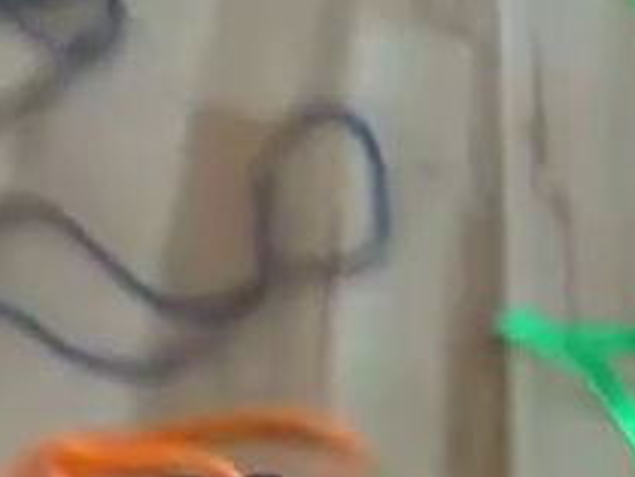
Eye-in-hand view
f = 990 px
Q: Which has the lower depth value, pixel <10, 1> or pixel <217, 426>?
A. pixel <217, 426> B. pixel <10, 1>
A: A
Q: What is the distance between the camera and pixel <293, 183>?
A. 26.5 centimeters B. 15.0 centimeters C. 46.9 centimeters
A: A
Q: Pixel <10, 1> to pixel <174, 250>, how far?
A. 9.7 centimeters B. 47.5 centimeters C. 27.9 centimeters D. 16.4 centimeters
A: A
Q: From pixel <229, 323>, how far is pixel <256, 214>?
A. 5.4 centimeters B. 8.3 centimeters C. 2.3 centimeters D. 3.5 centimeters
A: D
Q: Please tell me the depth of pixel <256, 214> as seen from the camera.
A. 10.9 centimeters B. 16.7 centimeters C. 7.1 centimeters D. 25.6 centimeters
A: D
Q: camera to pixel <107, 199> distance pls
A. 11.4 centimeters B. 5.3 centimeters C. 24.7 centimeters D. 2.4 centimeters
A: C
